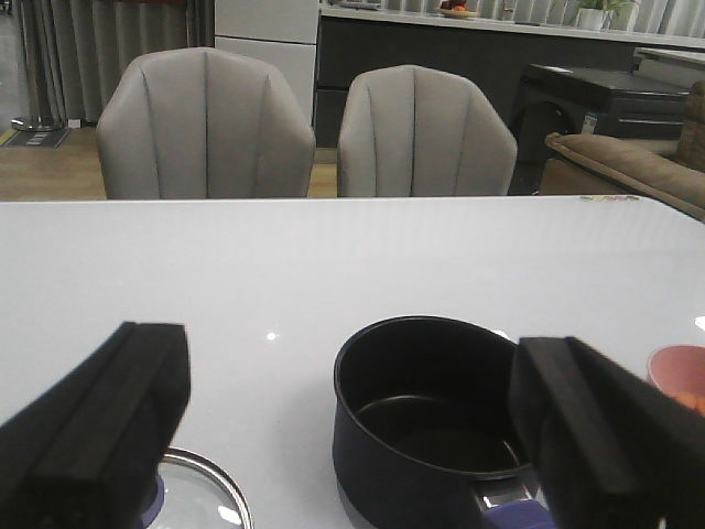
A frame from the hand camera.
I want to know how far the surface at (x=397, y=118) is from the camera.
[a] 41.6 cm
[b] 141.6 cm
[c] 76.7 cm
b
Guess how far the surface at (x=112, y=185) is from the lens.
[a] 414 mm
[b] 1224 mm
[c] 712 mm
b
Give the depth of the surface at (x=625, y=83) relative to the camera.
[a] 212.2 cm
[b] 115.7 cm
a
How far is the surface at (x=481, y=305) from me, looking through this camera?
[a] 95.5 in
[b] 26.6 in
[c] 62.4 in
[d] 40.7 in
b
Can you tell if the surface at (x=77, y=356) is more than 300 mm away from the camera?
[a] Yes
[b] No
a
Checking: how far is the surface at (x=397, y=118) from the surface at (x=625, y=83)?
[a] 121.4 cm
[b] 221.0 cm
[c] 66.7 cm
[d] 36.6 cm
a
